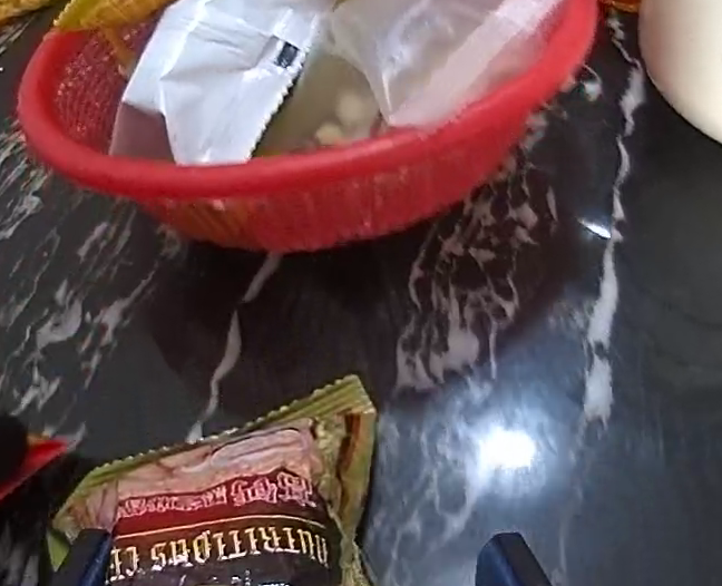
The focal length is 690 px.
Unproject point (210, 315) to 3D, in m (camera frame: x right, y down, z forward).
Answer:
(-0.044, 0.006, 0.196)

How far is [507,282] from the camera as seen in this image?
0.617ft

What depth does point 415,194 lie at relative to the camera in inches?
6.70

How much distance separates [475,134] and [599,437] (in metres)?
0.076

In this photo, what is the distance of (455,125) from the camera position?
5.55 inches

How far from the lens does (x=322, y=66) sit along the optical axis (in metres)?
0.169

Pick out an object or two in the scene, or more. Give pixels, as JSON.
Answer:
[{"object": "red basket", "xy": [295, 205]}]

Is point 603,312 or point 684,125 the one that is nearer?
point 603,312

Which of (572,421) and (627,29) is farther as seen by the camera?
(627,29)

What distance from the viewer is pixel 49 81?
0.197 meters

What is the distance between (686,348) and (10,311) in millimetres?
210

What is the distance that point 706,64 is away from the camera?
188mm

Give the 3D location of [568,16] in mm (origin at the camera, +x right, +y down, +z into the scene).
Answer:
(55, -73, 164)

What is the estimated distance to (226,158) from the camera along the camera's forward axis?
0.541 ft

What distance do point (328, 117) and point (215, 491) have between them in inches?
3.92

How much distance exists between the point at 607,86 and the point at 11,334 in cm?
22.9

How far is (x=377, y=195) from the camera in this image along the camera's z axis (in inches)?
6.44

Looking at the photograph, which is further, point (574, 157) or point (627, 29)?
point (627, 29)
